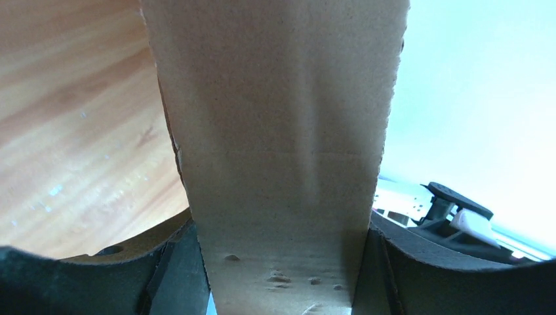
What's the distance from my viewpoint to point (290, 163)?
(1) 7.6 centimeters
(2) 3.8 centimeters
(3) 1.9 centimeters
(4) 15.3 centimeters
(1) 7.6 centimeters
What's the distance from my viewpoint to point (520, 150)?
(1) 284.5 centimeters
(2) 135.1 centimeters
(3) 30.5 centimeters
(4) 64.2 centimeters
(4) 64.2 centimeters
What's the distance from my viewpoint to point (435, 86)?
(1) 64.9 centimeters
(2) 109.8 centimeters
(1) 64.9 centimeters
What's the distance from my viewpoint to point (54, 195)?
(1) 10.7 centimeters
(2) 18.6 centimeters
(2) 18.6 centimeters
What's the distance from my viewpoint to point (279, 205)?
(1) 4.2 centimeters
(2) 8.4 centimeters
(2) 8.4 centimeters
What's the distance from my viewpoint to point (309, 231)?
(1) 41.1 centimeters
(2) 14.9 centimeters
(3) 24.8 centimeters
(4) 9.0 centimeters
(4) 9.0 centimeters
